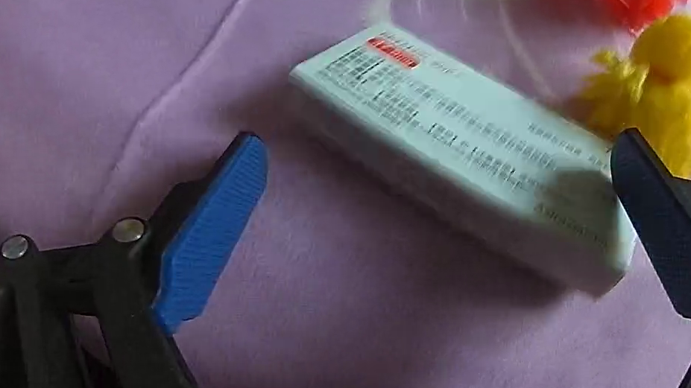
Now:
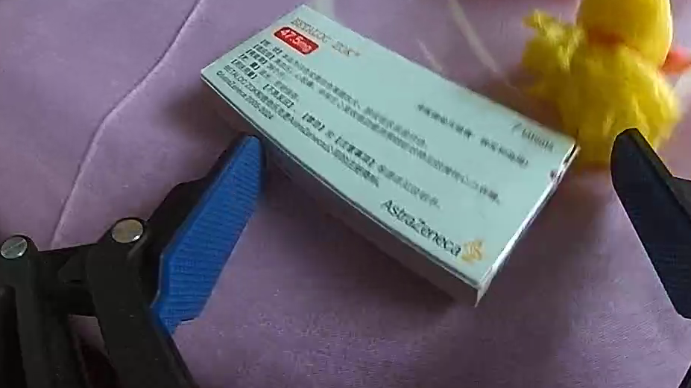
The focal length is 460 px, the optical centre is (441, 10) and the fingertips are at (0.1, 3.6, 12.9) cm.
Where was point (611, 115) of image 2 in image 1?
[665, 143]
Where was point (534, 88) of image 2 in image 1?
[594, 118]
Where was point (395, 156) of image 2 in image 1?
[523, 170]
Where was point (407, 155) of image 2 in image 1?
[531, 170]
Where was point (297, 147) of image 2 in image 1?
[436, 154]
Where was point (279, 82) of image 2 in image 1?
[394, 90]
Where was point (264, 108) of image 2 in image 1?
[387, 113]
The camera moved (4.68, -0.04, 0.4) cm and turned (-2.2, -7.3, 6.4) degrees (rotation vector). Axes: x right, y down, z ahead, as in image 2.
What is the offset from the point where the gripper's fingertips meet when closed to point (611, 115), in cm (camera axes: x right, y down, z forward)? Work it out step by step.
In image 1: (665, 143)
Lens distortion: too large to triangulate
Estimated depth ~ 11.8 cm
Right of the camera ~ 4.7 cm
Down from the camera ~ 2.9 cm
From the fingertips = (right, down, depth) - fingertips = (4.7, 2.9, 11.8) - (0.1, 3.6, 12.9) = (4.6, -0.7, -1.1) cm
Between the fingers? maybe
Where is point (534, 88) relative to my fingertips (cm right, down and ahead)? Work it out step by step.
In image 1: (594, 118)
Lens distortion: small
Without the rotation = (594, 118) rotated by (2.2, 7.3, -6.4) degrees = (672, 83)
Disparity in x = 672 - 534 = 138 px
Pixels from centre = 672 - 441 = 231 px
Depth = (focal length * move right - pixels from centre * move ahead) / disparity = (460 * 4.68 - 231 * 0.4) / 138 = (2152.8 - 92.4) / 138 = 2060.4 / 138 = 14.9 cm
Right of the camera = (x - centre x) * depth / focal length = (534 - 441) * 14.9 / 460 = 3.0 cm
Down from the camera = (y - centre y) * depth / focal length = (88 - 10) * 14.9 / 460 = 2.5 cm
From the fingertips = (right, down, depth) - fingertips = (3.0, 2.5, 14.9) - (0.1, 3.6, 12.9) = (2.9, -1.1, 2.0) cm
Between the fingers? no
